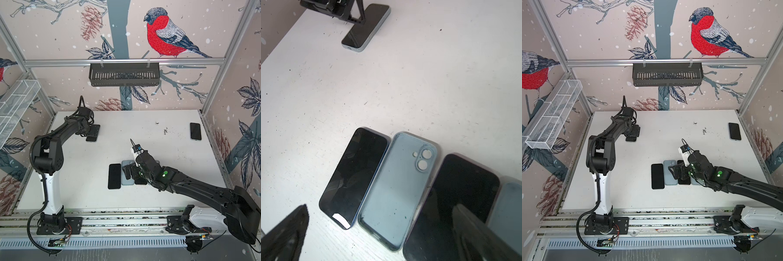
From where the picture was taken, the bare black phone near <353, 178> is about 242 millimeters away.
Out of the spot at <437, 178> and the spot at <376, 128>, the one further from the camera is the spot at <376, 128>.
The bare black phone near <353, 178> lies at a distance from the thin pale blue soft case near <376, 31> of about 342 millimeters.
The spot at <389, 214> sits 219 millimeters from the camera.
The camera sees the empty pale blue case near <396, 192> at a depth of 228 millimeters.
